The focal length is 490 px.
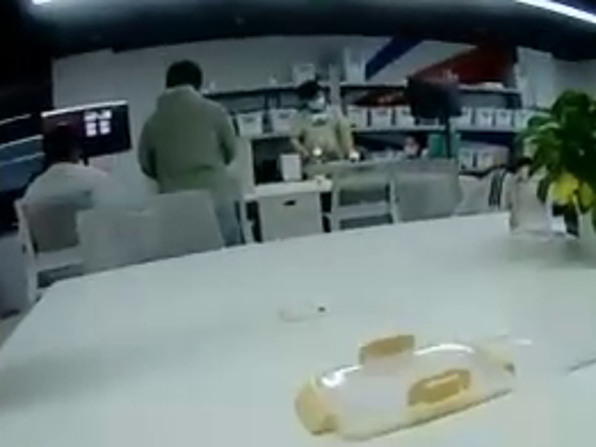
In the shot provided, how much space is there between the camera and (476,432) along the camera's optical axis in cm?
32.9

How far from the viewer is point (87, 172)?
91.36 inches

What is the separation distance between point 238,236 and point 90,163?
1360 mm

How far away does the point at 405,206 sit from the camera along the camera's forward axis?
118.76 inches

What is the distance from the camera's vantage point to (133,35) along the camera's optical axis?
5403 mm

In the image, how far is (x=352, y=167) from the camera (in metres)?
3.303

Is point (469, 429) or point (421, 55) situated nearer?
point (469, 429)

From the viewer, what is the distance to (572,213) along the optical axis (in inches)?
38.37

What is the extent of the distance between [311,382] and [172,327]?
0.303 metres

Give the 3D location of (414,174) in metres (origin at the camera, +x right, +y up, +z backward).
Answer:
(0.744, 0.332, -3.073)

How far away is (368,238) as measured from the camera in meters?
1.185

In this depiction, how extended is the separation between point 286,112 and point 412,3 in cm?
209.9

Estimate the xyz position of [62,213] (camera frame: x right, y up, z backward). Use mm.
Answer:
(-1174, 97, -2214)

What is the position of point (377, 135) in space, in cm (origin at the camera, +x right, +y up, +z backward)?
(93.0, 107.3, -570.2)

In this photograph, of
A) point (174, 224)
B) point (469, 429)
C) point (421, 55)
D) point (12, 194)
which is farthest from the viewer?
point (421, 55)

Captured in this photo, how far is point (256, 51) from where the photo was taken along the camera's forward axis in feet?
19.177

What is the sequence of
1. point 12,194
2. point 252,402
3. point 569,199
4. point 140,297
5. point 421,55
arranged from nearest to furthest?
point 252,402 → point 569,199 → point 140,297 → point 12,194 → point 421,55

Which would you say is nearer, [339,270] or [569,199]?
[569,199]

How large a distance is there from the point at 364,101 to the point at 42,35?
4189mm

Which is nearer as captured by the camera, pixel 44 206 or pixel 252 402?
pixel 252 402

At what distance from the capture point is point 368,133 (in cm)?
571.2

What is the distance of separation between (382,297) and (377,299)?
1.1 cm

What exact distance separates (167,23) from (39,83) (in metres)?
1.680
